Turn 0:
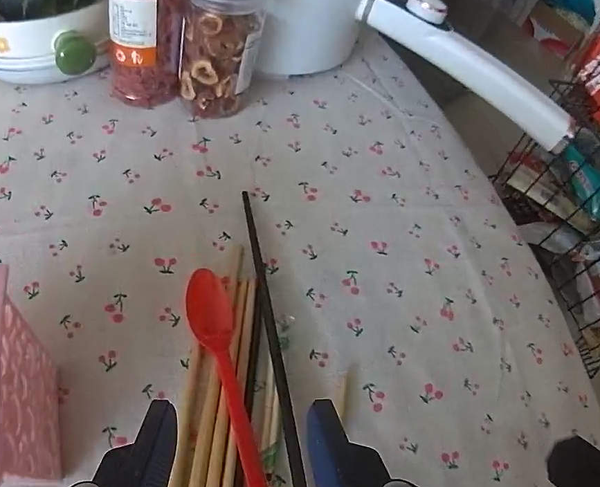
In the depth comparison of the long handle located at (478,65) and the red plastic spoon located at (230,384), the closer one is the red plastic spoon.
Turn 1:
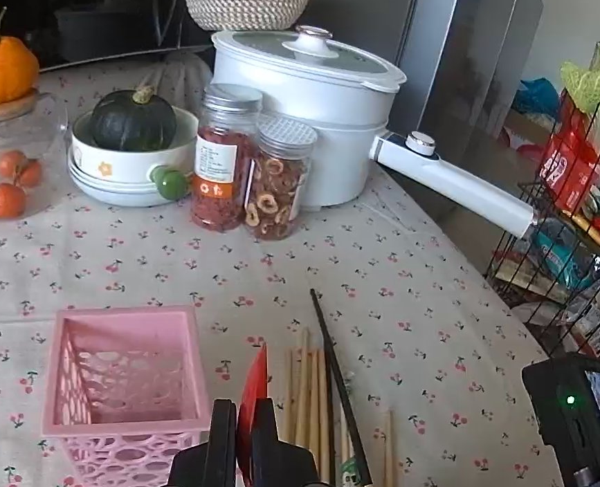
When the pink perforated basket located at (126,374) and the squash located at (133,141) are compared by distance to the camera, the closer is the pink perforated basket.
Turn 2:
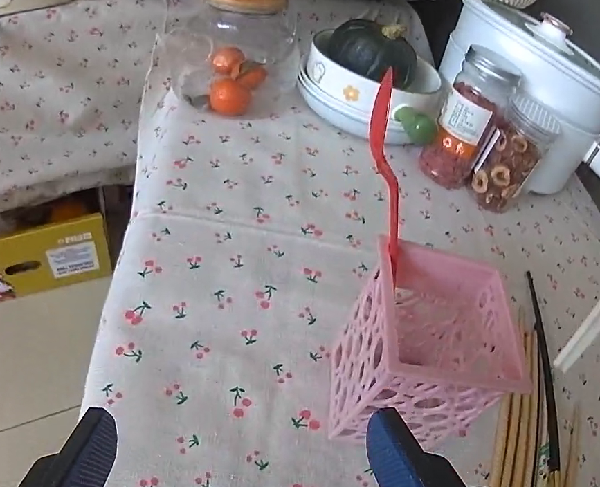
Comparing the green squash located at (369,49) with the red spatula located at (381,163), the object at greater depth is the green squash.
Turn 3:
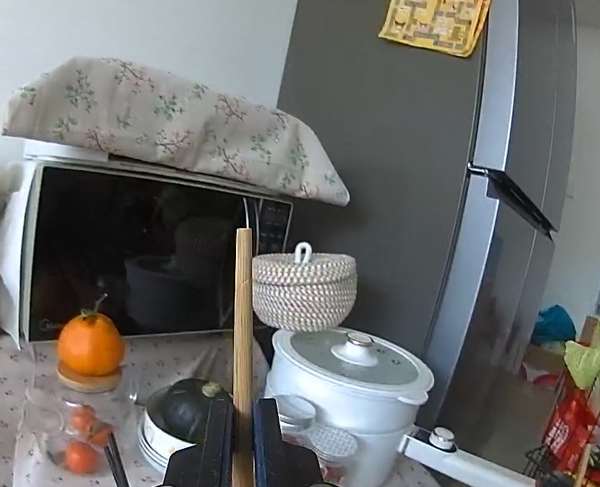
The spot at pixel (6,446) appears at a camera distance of 48.0 centimetres.
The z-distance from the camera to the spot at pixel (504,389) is 130.1 centimetres.
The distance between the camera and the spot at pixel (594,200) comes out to 253.6 centimetres.
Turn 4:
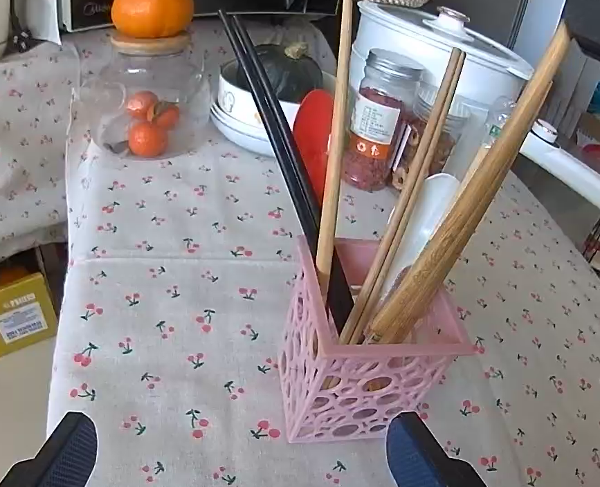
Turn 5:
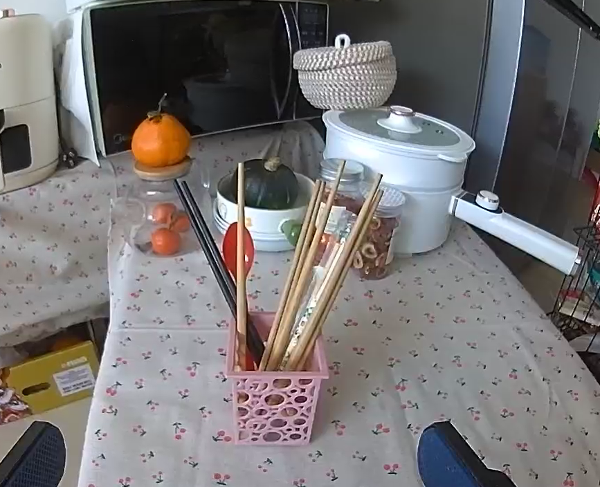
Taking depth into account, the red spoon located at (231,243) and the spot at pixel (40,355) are 52.5 centimetres apart.
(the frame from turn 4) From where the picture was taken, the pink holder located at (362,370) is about 18.8 centimetres away.
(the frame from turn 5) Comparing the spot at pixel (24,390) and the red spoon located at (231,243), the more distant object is the spot at pixel (24,390).
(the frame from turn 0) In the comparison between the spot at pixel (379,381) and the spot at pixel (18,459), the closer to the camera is the spot at pixel (18,459).
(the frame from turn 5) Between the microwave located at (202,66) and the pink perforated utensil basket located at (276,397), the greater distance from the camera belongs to the microwave.
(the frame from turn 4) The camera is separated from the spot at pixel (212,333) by 28.1 centimetres.
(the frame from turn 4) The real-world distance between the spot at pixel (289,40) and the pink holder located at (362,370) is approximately 65.8 centimetres.
